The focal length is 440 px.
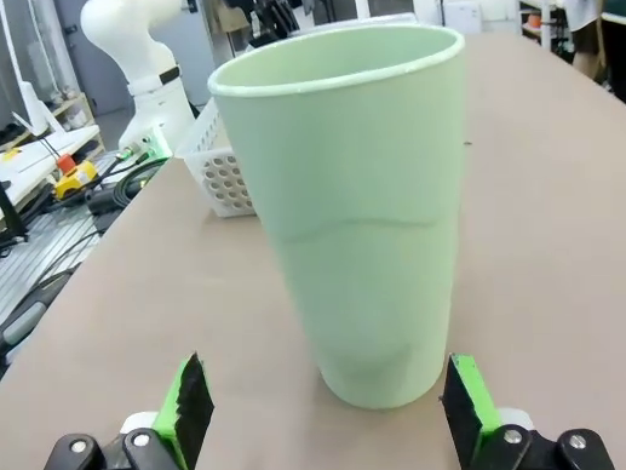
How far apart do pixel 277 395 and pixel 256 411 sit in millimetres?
15

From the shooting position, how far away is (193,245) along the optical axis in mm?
359

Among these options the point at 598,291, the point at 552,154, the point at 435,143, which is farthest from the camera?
the point at 552,154

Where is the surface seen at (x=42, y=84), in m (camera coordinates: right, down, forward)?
(-2.157, -1.189, 2.882)

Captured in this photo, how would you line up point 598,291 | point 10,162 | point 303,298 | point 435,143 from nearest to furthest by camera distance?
point 435,143 < point 303,298 < point 598,291 < point 10,162

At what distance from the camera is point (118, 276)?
0.342 meters

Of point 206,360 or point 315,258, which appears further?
point 206,360

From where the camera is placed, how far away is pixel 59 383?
25.2 cm

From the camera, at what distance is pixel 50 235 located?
0.762m

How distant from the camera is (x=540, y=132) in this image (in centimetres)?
41.1

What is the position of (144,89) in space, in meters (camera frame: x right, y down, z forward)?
(-0.342, -0.294, 0.810)

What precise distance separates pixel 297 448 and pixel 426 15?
156.78 inches

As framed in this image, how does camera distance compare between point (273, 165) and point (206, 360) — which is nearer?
point (273, 165)

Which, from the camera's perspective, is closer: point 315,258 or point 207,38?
point 315,258

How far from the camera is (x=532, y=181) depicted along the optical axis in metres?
0.339

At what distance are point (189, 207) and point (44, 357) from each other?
20.2cm

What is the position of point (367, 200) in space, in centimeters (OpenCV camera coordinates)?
(1.6, -1.0, 12.6)

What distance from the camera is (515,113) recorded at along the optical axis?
0.459m

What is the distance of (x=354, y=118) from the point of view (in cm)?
10.7

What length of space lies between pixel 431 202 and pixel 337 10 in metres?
3.952

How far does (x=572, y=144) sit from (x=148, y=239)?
41.9cm

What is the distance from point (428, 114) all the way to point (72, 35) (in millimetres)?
4900

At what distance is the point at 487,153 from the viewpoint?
39.2 centimetres
